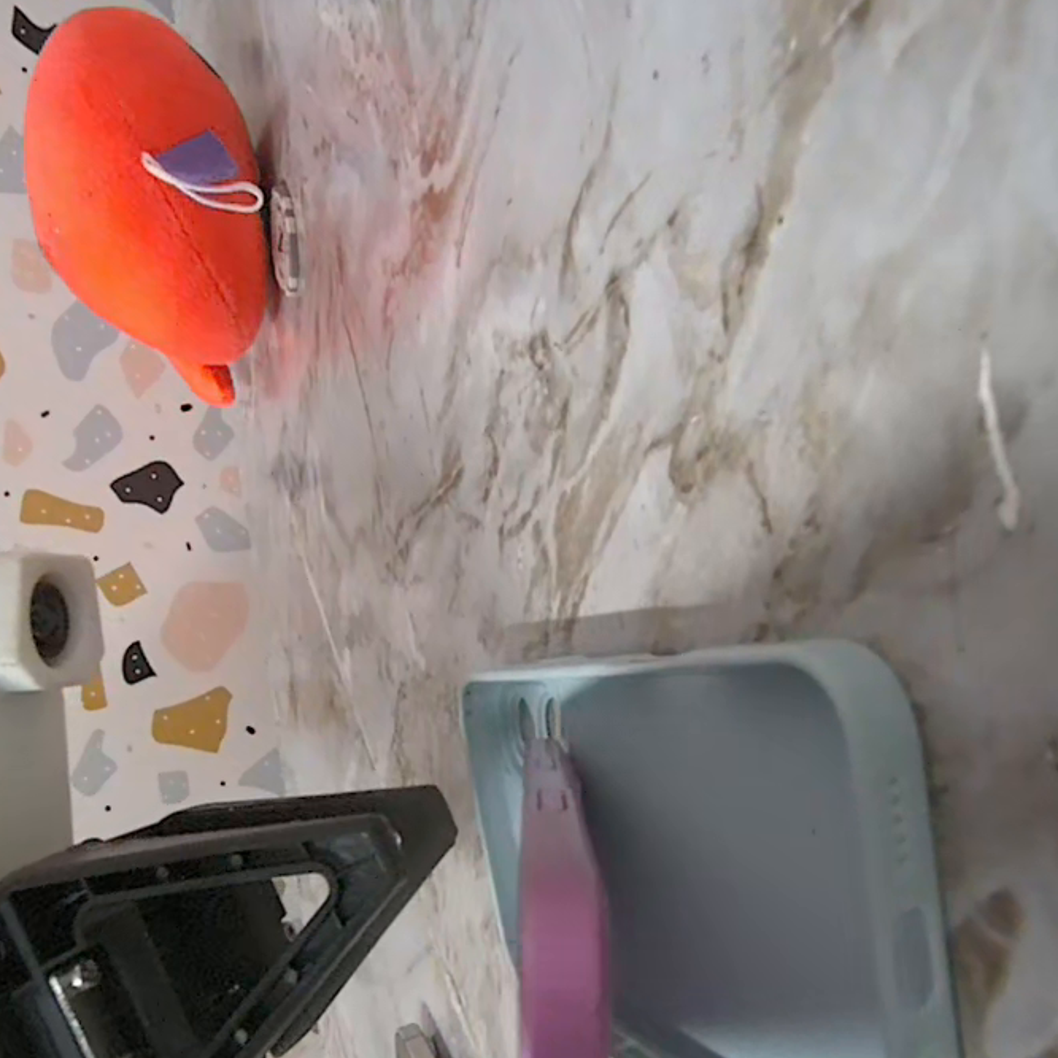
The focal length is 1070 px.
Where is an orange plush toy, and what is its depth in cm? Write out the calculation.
Position in the image: (146, 199)
Endpoints: (37, 229), (260, 189)
Apparent span = √((260 − 37)² + (229 − 189)²) = 227 px
Physical span ≈ 8.9 cm
Distance from the camera = focal length × physical span / apparent span = 1070 × 8.9 / 227 = 42.0 cm
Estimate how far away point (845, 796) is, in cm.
14.5
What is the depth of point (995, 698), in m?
0.120
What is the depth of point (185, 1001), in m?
0.233
